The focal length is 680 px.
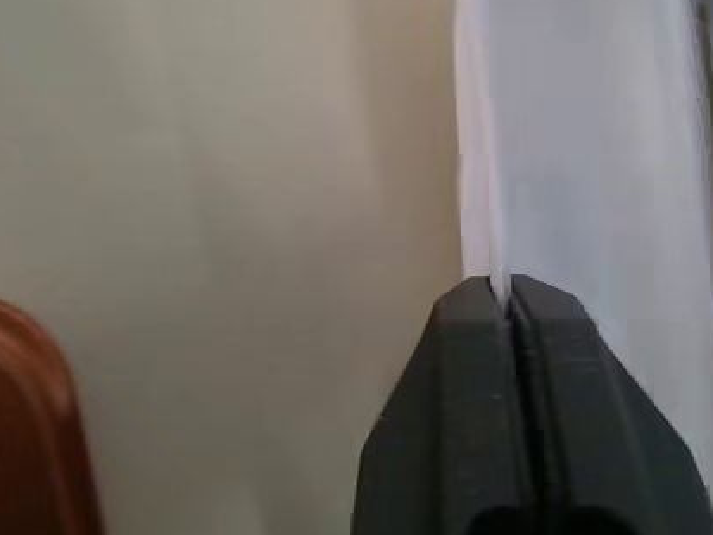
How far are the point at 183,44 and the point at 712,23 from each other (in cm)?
21.8

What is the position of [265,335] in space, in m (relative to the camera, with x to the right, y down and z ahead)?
(-0.012, 0.009, 0.097)

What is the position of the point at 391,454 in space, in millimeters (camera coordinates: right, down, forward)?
(3, 17, 63)

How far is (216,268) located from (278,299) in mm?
10

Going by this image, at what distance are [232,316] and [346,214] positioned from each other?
0.025 meters

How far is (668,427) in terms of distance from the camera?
65 mm

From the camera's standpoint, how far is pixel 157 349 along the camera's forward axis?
8.7 centimetres

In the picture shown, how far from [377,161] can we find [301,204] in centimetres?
1.7

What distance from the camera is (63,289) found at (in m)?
0.081

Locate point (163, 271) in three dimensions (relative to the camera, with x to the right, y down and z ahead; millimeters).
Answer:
(-24, 0, 89)

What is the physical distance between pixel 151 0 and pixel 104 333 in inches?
1.76

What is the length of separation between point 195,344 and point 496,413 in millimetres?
43

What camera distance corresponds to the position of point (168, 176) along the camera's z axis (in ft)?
0.301

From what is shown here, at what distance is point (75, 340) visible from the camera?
8.0 cm

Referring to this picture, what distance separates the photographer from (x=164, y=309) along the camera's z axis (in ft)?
0.291

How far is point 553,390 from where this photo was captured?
6.5 cm

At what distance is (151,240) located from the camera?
0.089 metres

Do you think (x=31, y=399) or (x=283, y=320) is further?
(x=283, y=320)

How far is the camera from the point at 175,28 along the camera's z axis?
0.095m
